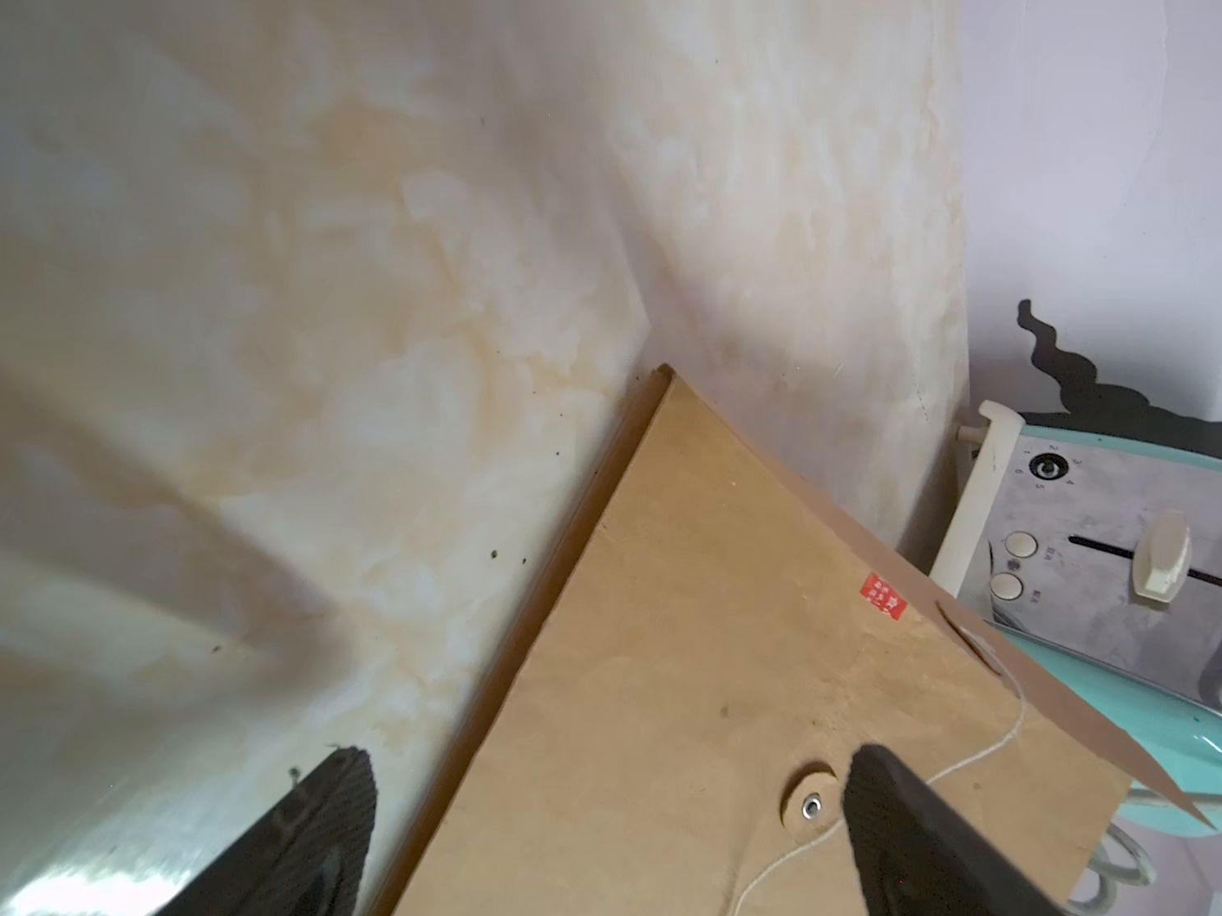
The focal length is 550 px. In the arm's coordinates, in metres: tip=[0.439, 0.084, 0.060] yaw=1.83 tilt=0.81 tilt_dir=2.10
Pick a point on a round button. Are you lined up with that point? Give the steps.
Round button: pixel (1003, 584)
Where the gripper would land if lowered vertically: (476, 678)
Error right in the picture: about 0.306 m
Error up in the picture: about -0.069 m (measured in the arm's xy plane; from this camera angle, the point appears above the landing spot)
Picture right, in the arm's axes = (cos(yaw), sin(yaw)) = (cos(1.83), sin(1.83)) = (-0.256, 0.967)
Picture up, in the arm's axes = (-sin(yaw), cos(yaw)) = (-0.967, -0.256)
Move = error right * picture right + error up * picture up = 0.306 * (-0.256, 0.967) + (-0.069) * (-0.967, -0.256) = (-0.012, 0.314) m
Target = tip + move = (0.439, 0.084) + (-0.012, 0.314) = (0.427, 0.398) m
Length of the move = sqrt((-0.012)^2 + 0.314^2) = 0.314 m
Lined up (within 0.02 m)? 0.314 >= 0.02, so no
